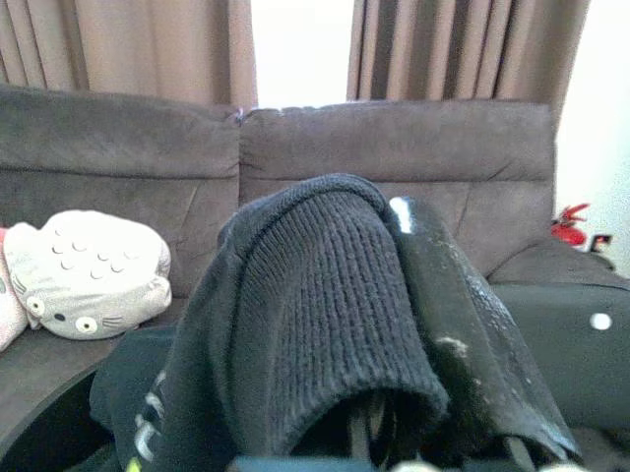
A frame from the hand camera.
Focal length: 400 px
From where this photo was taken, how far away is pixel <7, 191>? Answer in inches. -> 37.9
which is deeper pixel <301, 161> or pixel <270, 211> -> pixel <301, 161>
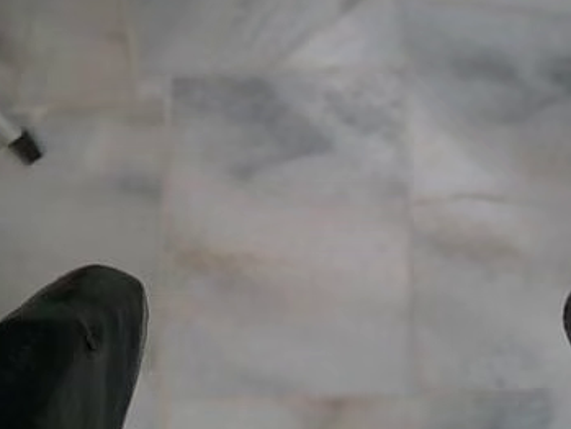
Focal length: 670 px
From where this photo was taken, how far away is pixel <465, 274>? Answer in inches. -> 27.2
